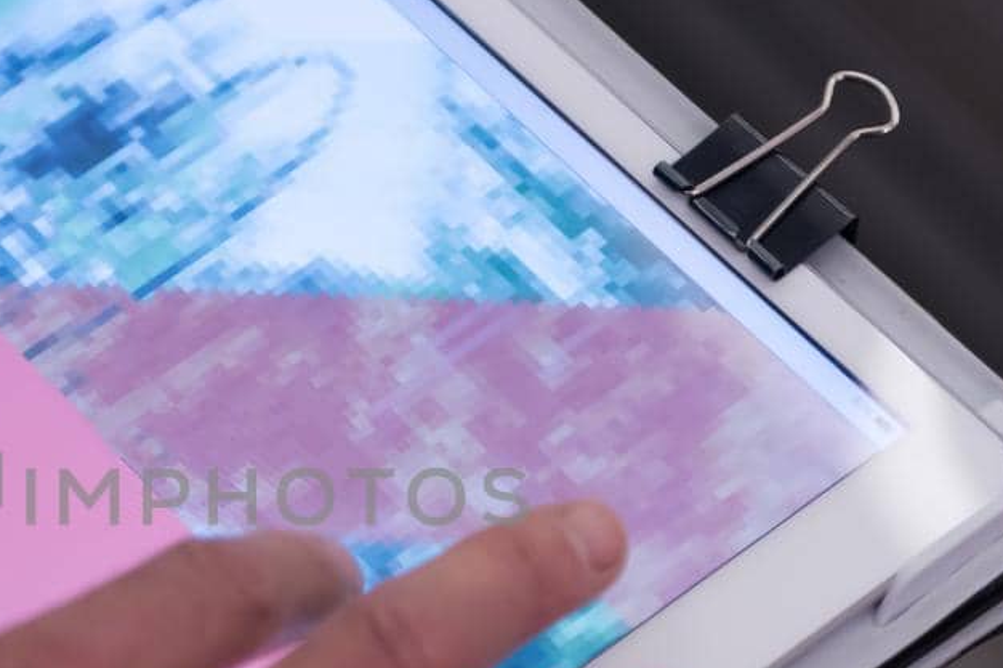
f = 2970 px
Prompt: What does the black binder clip measure across? Roughly is fine.
Response: Approximately 3 cm.

Prompt: What's the length of the vector from the black binder clip at <776, 185> to the tablet at <225, 265>? Roughly is fine.
Response: ~11 cm

Prompt: Where along the depth axis is the tablet, counting from the camera? Roughly is fine.
Response: It's 58 cm away.

